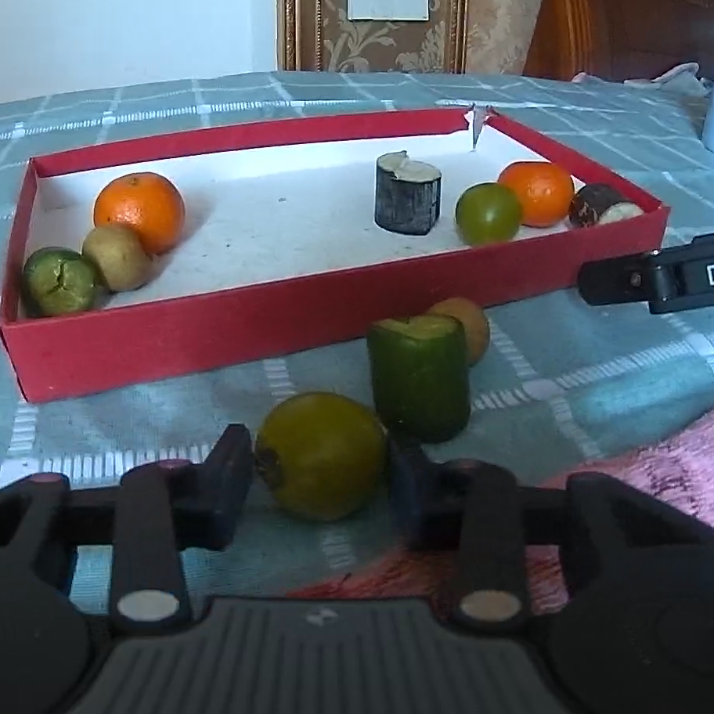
The green-yellow round fruit at <320, 449> narrower than 5 cm? True or false?

True.

Is the green-yellow round fruit at <320, 449> located up or down from the red tray at <290, 290>, as seen in the picture?

Down.

